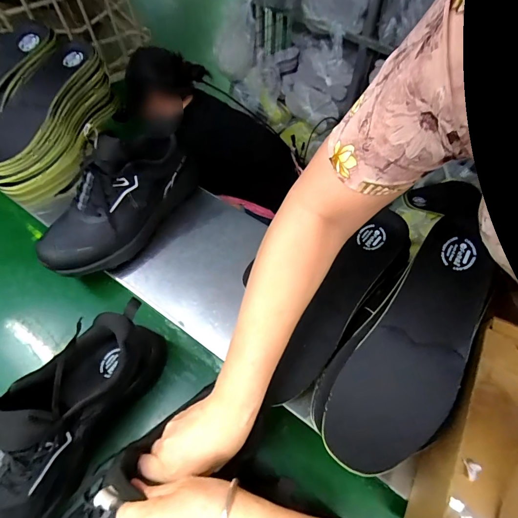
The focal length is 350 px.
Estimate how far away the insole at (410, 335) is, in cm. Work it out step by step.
Edge pixels: (489, 256), (335, 459)
Real size across the view ≈ 27.6 cm
Size in the image = sqrt((489 - 335)^2 + (459 - 256)^2) = 255 px
Depth = focal length * real size / size in the image = 350 * 27.6 / 255 = 37.9 cm
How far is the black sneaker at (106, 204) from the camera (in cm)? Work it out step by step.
Edge pixels: (170, 135), (88, 274)
Real size across the view ≈ 26.3 cm
Size in the image = sqrt((170 - 88)^2 + (274 - 135)^2) = 161 px
Depth = focal length * real size / size in the image = 350 * 26.3 / 161 = 57.2 cm
